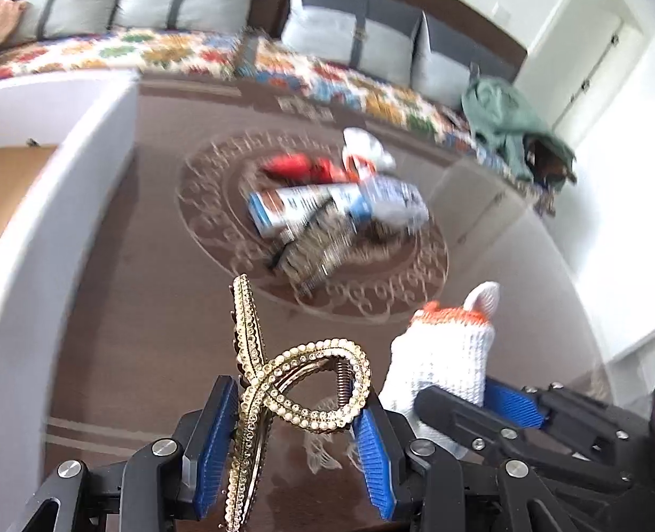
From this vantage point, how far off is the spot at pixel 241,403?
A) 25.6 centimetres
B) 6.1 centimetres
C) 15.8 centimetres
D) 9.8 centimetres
D) 9.8 centimetres
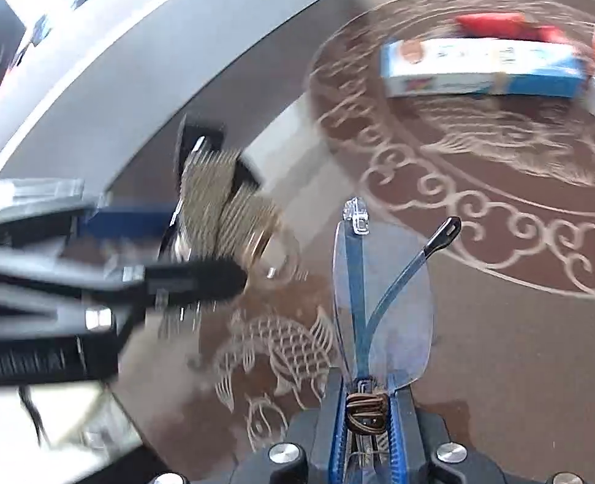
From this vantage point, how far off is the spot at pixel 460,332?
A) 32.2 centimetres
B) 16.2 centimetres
B) 16.2 centimetres
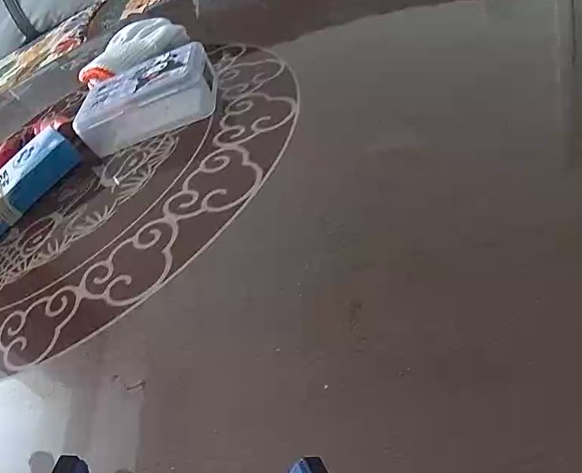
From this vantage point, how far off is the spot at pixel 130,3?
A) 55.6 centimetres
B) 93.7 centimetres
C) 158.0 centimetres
B) 93.7 centimetres
